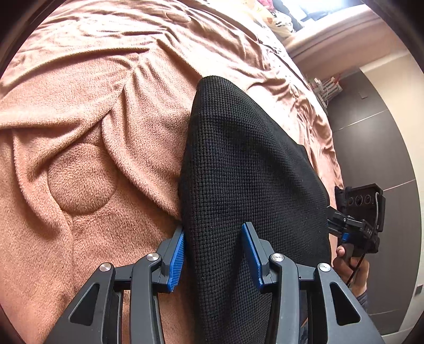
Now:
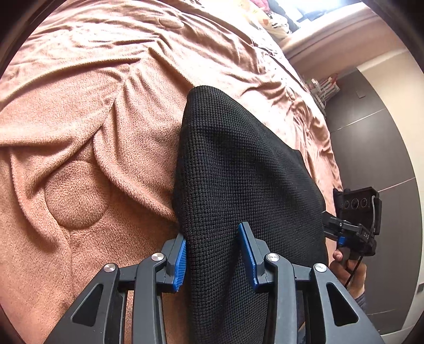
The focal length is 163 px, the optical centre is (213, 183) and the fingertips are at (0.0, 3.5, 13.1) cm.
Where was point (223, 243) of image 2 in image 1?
[229, 232]
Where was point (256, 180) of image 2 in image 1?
[264, 171]
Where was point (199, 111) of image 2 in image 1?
[209, 101]
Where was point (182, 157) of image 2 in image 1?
[190, 145]
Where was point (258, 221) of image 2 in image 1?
[268, 210]
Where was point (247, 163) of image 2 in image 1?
[256, 153]
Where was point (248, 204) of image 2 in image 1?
[256, 195]
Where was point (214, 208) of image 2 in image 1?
[221, 198]
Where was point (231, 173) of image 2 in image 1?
[240, 162]
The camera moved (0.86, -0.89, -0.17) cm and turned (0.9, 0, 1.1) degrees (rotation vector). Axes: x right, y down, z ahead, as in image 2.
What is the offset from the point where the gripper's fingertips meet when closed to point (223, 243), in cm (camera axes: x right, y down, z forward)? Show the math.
Match in image 1: (229, 232)
Lens distortion: small
Without the rotation = (229, 232) rotated by (-0.9, 0, -1.1) degrees = (230, 234)
Parallax in y = 234 − 243 = -9 px, too small to triangulate
Estimated depth ≈ 11.2 cm
Right of the camera ≈ 0.8 cm
Down from the camera ≈ 4.4 cm
From the fingertips = (right, down, depth) − fingertips = (0.8, 4.4, 11.2) − (0.0, 3.5, 13.1) = (0.8, 0.9, -1.9) cm
Would closing now pinch that exact spot? yes
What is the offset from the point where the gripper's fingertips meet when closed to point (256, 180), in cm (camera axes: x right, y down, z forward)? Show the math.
Match in image 1: (264, 171)
Lens distortion: small
Without the rotation = (264, 171) rotated by (-0.9, 0, -1.1) degrees = (264, 173)
Parallax in x = 264 − 256 = 8 px, too small to triangulate
Estimated depth ≈ 14.5 cm
Right of the camera = (x − centre x) × depth ÷ focal length = (256 − 213) × 14.5 ÷ 163 = 3.8 cm
Down from the camera = (y − centre y) × depth ÷ focal length = (180 − 183) × 14.5 ÷ 163 = -0.3 cm
From the fingertips = (right, down, depth) − fingertips = (3.8, -0.3, 14.5) − (0.0, 3.5, 13.1) = (3.8, -3.8, 1.4) cm
Would closing now pinch that exact spot? no
